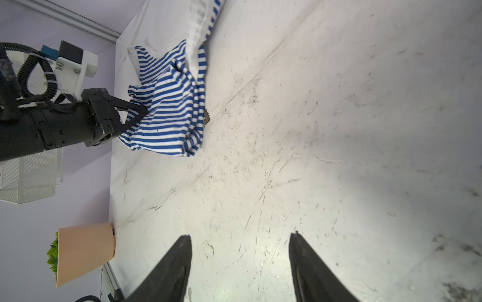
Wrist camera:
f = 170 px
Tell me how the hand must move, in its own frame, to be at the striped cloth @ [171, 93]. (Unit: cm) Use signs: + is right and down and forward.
-11.3, -3.7, 22.5

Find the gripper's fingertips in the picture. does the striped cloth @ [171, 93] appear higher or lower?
higher

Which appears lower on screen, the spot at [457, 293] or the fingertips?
the spot at [457, 293]

